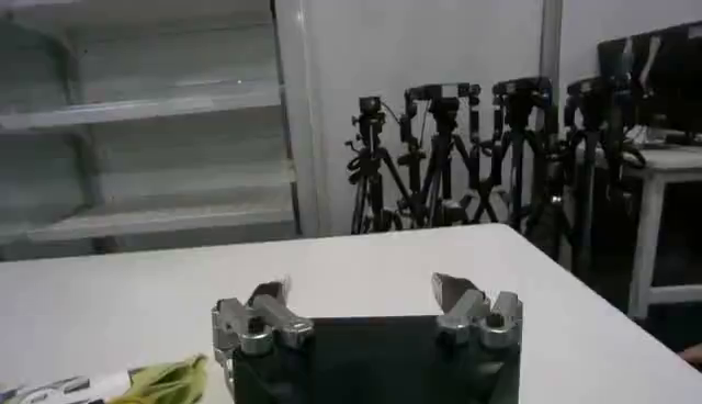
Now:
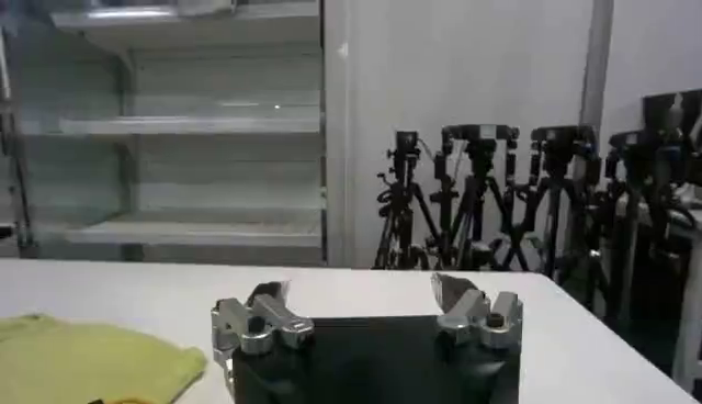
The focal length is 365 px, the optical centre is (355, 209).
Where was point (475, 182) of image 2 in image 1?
[441, 142]
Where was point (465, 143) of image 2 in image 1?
[429, 103]
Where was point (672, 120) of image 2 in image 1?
[624, 64]
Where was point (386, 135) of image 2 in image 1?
[350, 102]
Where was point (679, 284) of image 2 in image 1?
[633, 221]
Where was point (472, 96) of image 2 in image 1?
[432, 55]
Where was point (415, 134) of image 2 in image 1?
[377, 98]
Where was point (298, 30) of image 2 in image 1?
[247, 1]
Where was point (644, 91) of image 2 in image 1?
[601, 37]
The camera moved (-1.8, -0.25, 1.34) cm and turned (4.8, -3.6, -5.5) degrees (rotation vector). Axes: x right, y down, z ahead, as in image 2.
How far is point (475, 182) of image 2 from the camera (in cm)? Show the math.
In image 1: (441, 142)
Lens distortion: small
Corrected for the turn = (441, 142) rotated by (-4.8, 3.6, 5.5) degrees = (469, 182)
Parallax in x = 469 − 475 = -6 px, too small to triangulate
Depth ≈ 125.1 cm
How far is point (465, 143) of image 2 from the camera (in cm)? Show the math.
In image 1: (429, 103)
Lens distortion: small
Corrected for the turn = (429, 103) rotated by (-4.8, 3.6, 5.5) degrees = (460, 143)
Parallax in x = 460 − 465 = -5 px, too small to triangulate
Depth ≈ 128.0 cm
